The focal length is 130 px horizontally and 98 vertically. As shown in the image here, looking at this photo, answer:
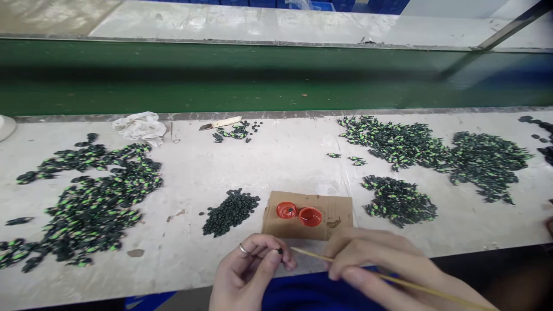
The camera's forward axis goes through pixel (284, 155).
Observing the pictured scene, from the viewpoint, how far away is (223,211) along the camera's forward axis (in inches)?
9.45

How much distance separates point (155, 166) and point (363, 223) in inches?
17.31

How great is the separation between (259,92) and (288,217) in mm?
420

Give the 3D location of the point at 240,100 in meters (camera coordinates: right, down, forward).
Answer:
(-0.122, -0.200, 0.370)

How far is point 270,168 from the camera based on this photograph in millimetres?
292

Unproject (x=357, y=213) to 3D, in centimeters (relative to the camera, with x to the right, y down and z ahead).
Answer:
(14.4, 15.0, 26.2)

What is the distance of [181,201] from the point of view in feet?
0.83

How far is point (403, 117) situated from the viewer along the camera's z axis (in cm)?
37.5

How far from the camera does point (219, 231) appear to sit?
0.23 meters

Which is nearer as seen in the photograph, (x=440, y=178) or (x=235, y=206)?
(x=235, y=206)

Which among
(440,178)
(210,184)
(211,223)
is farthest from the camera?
(440,178)

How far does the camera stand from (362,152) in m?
0.32

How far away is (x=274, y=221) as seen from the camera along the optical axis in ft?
0.80

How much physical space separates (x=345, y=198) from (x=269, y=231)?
0.543 ft

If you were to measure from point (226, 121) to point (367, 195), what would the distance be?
1.261ft

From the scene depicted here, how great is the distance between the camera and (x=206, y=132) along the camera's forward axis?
1.028 ft

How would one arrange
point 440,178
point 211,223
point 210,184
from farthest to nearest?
point 440,178, point 210,184, point 211,223

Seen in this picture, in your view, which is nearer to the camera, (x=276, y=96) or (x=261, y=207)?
(x=261, y=207)

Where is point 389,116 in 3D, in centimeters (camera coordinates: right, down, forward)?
(29.2, -14.2, 36.9)

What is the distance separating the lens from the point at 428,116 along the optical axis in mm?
382

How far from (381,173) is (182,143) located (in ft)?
1.50

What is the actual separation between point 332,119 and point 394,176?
0.23 meters

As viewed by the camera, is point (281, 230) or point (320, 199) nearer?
point (281, 230)
